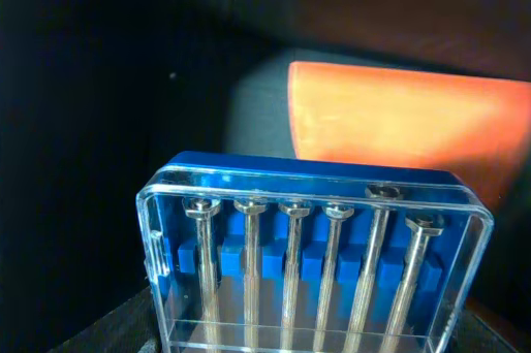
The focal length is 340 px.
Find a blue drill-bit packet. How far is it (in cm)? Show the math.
Location: (311, 269)
Opposite edges: (145, 261), (479, 261)
Size in pixels = 479 - 145 = 334 px
Physical size: about 6.6 cm
Distance = focal length * physical size / size in pixels = 340 * 6.6 / 334 = 6.7 cm
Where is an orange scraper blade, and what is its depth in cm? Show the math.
Location: (414, 118)
Opposite edges: (290, 121), (529, 147)
Size in pixels = sqrt((529 - 290)^2 + (147 - 121)^2) = 240 px
Physical size: about 10.3 cm
Distance = focal length * physical size / size in pixels = 340 * 10.3 / 240 = 14.6 cm
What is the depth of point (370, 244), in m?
0.067
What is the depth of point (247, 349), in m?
0.080
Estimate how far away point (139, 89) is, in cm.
13.4
